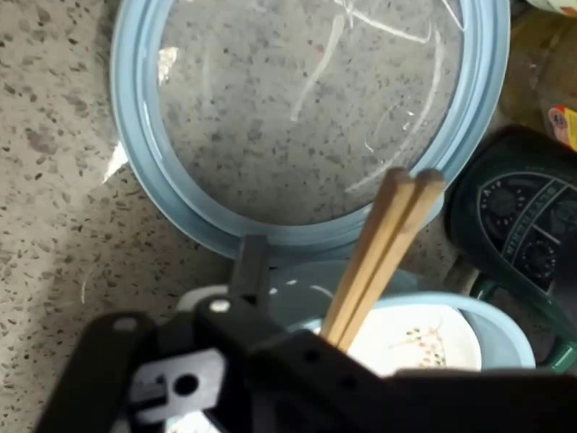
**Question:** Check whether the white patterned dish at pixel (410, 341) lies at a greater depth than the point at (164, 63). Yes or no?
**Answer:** yes

